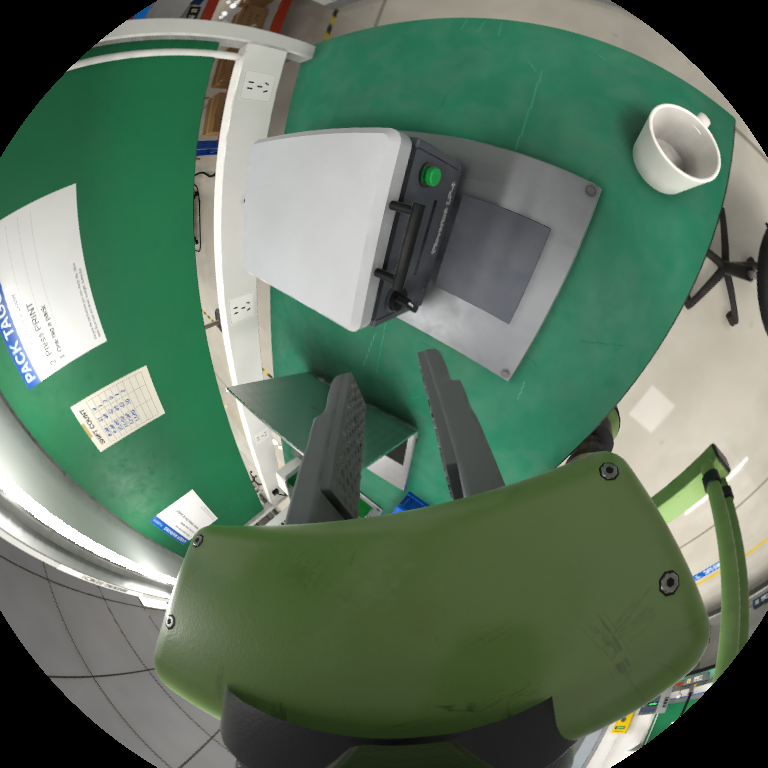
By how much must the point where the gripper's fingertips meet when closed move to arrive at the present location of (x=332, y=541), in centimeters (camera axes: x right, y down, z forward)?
(-1.3, 3.8, -10.2)

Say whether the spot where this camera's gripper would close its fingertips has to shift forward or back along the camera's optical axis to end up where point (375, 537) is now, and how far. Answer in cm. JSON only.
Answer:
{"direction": "back", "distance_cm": 10.3}

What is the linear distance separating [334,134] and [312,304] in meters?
0.199

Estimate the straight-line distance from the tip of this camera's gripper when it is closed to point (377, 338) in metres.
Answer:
0.355

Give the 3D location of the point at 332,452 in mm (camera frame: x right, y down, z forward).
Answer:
(-17, 23, 86)

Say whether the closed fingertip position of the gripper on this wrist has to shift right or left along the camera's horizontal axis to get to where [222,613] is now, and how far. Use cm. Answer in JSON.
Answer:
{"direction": "left", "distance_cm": 3.5}

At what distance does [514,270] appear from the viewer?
286 millimetres

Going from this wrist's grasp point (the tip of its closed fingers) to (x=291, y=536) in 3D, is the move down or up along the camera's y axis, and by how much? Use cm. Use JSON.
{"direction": "down", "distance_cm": 4.0}

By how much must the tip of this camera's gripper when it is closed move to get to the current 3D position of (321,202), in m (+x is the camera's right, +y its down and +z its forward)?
(-0.067, -0.179, 0.082)

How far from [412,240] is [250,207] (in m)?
0.265

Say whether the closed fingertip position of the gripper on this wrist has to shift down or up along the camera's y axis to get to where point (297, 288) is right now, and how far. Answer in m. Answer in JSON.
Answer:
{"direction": "up", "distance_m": 0.111}

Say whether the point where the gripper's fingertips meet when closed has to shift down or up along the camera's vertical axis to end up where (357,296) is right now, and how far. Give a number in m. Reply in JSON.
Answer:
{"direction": "up", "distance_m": 0.080}

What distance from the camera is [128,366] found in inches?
14.75

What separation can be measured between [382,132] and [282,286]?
0.760 feet

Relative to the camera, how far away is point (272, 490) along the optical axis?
1.151 metres

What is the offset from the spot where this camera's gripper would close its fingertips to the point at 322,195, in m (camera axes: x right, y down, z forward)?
(-0.066, -0.184, 0.077)

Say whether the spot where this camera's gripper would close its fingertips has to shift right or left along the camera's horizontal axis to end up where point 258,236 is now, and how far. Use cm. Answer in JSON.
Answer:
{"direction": "left", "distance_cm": 18.0}

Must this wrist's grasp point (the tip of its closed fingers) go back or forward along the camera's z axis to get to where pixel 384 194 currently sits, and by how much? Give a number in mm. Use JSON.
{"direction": "forward", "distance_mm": 49}

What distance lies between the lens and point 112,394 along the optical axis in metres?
0.358

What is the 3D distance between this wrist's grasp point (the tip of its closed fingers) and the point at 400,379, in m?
0.360
